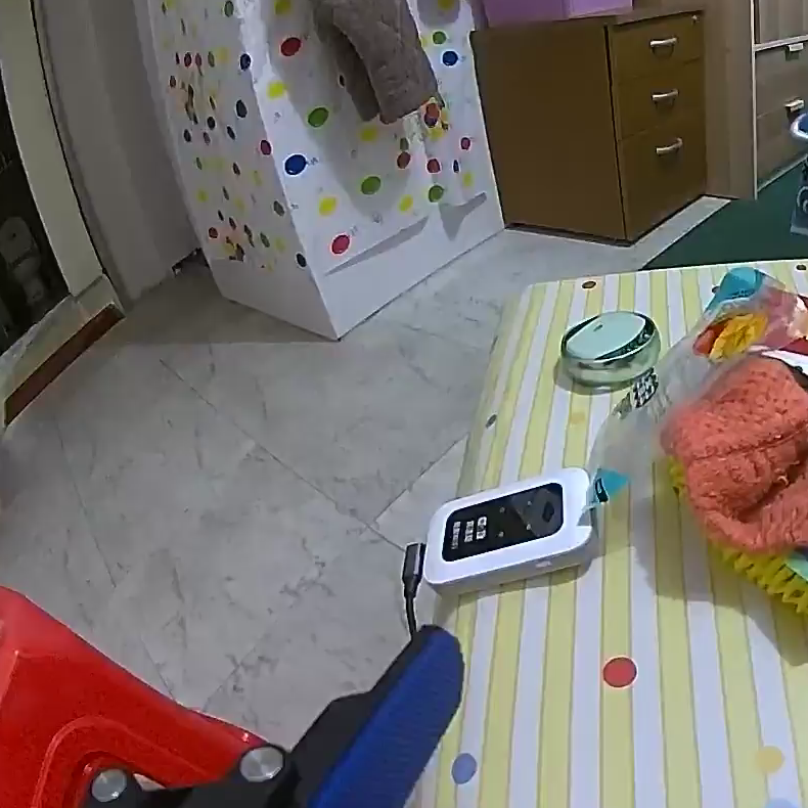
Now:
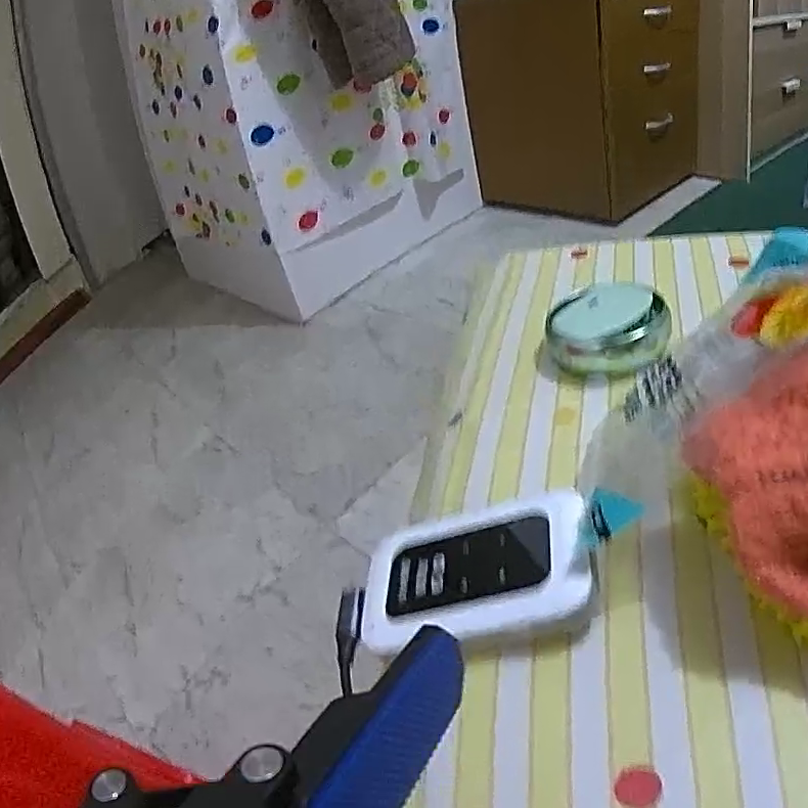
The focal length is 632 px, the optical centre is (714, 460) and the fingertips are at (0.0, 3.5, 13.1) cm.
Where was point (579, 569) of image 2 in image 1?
[584, 521]
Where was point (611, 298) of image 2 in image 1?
[613, 323]
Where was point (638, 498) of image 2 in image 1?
[629, 475]
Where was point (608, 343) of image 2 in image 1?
[610, 359]
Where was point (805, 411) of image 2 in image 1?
[741, 407]
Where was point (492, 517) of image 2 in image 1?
[522, 488]
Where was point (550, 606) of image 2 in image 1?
[564, 546]
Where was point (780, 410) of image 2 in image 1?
[724, 406]
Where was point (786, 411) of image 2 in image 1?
[728, 407]
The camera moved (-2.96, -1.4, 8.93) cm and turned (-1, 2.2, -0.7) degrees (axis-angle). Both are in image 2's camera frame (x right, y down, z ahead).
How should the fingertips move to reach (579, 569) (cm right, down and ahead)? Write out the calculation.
Same point in image 1: (584, 521)
Lens distortion: small
Without the rotation = (584, 521) rotated by (1, -2.2, 0.7) degrees = (558, 509)
Shift in y = 509 − 569 = -60 px
Pixels from centre = 509 − 460 = 49 px
Depth = (focal length × move down − pixels from centre × move ahead) / shift = (632 × (-1.4) − 49 × 8.93) / (-60) = (-884.8 − 437.57) / (-60) = -1322.37 / (-60) = 22.0 cm
Right of the camera = (x − centre x) × depth / focal length = (579 − 714) × 22.0 / 632 = -4.7 cm
Down from the camera = (y − centre y) × depth / focal length = (569 − 460) × 22.0 / 632 = 3.8 cm
From the fingertips = (right, down, depth) − fingertips = (-4.7, 3.8, 22.0) − (0.0, 3.5, 13.1) = (-4.7, 0.3, 8.9) cm
Would the fingertips close on that exact spot? no
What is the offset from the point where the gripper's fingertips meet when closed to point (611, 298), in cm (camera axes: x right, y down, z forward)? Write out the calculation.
Same point in image 1: (613, 323)
Lens distortion: small
Without the rotation = (613, 323) rotated by (1, -2.2, 0.7) degrees = (589, 309)
Shift in x = 589 − 611 = -22 px
Pixels from centre = 589 − 714 = -125 px
Depth = (focal length × move right − pixels from centre × move ahead) / shift = (632 × (-2.96) − (-125) × 8.93) / (-22) = (-1870.72 − (-1116.25)) / (-22) = -754.47 / (-22) = 34.3 cm
Right of the camera ≈ -5.7 cm
Down from the camera ≈ -9.1 cm
From the fingertips = (right, down, depth) − fingertips = (-5.7, -9.1, 34.3) − (0.0, 3.5, 13.1) = (-5.7, -12.6, 21.2) cm
Would the fingertips close on that exact spot? no
